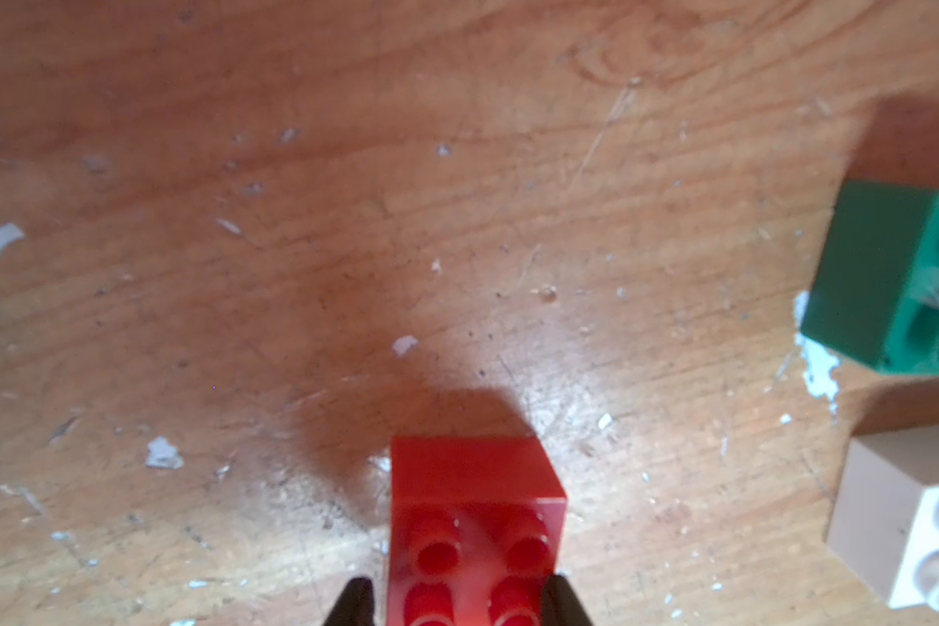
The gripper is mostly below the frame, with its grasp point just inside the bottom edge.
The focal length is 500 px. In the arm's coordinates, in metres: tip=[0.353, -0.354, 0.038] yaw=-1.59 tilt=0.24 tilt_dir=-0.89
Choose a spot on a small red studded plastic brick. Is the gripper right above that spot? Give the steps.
Small red studded plastic brick: at (471, 568)
Where the gripper would land: (456, 604)
Offset right in the image ≈ 0.003 m
Offset up in the image ≈ 0.011 m
Image right, in the arm's axes = (cos(yaw), sin(yaw)) = (cos(-1.59), sin(-1.59)) = (-0.019, -1.000)
Image up, in the arm's axes = (-sin(yaw), cos(yaw)) = (1.000, -0.019)
Move = offset right * image right + offset up * image up = 0.003 * (-0.019, -1.000) + 0.011 * (1.000, -0.019) = (0.011, -0.003) m
Goal = tip + move = (0.353, -0.354) + (0.011, -0.003) = (0.364, -0.357) m
Length of the move = sqrt(0.011^2 + (-0.003)^2) = 0.011 m
Lined up (within 0.02 m)? 0.011 < 0.02, so yes
